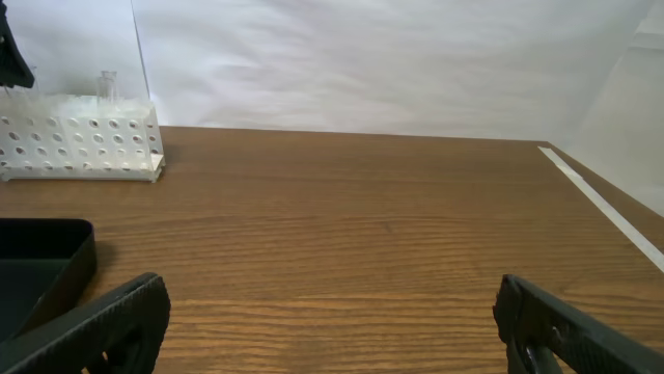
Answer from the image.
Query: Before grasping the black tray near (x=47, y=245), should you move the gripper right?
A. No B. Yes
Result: A
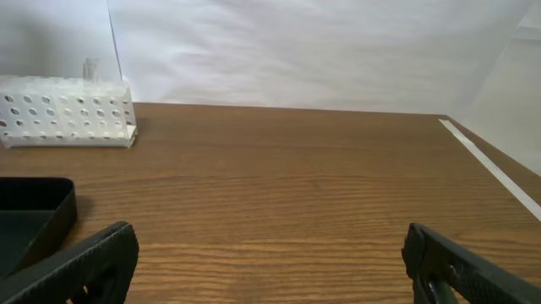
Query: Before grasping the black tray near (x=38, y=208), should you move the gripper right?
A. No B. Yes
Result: A
